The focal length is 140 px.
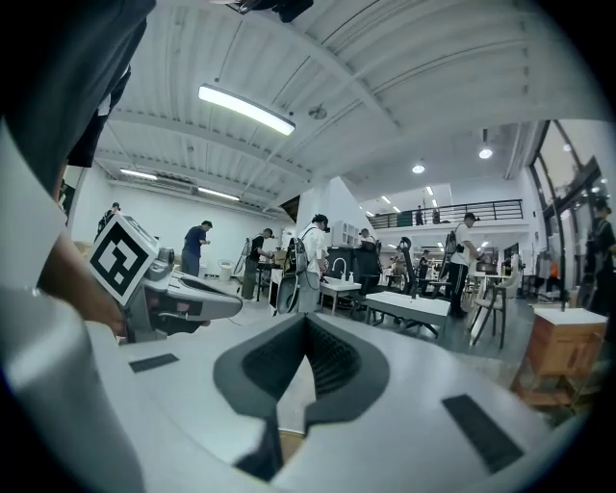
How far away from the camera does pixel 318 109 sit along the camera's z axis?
1159mm

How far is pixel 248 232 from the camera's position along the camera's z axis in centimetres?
521.4

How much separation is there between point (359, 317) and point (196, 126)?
385.4cm

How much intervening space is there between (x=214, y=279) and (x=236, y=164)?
3499mm

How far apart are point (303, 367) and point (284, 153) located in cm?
312.0

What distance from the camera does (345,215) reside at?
13.617ft

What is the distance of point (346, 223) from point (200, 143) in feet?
12.931

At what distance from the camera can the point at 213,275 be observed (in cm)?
445.2

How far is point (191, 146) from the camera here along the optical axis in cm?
209.9

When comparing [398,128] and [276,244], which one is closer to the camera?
[398,128]

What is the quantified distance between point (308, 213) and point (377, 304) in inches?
92.03

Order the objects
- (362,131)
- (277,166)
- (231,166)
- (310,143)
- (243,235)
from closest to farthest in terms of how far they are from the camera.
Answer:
(362,131) → (310,143) → (277,166) → (231,166) → (243,235)

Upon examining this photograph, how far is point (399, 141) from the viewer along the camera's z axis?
4.735 feet

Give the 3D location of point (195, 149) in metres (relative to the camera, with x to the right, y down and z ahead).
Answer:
(-2.323, -1.907, 2.203)

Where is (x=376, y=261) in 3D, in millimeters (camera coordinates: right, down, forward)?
(1073, 291, 2213)

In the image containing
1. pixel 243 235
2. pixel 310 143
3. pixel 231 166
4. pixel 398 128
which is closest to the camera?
pixel 398 128

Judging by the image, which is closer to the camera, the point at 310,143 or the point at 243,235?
the point at 310,143

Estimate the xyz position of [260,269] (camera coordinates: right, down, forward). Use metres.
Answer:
(-1.070, 0.555, 3.017)

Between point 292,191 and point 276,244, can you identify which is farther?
point 276,244

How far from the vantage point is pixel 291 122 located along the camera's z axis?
56.17 inches

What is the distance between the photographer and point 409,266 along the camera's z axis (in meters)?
1.471

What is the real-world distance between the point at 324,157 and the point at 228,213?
4.023m

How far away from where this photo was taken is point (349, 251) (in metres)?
2.315
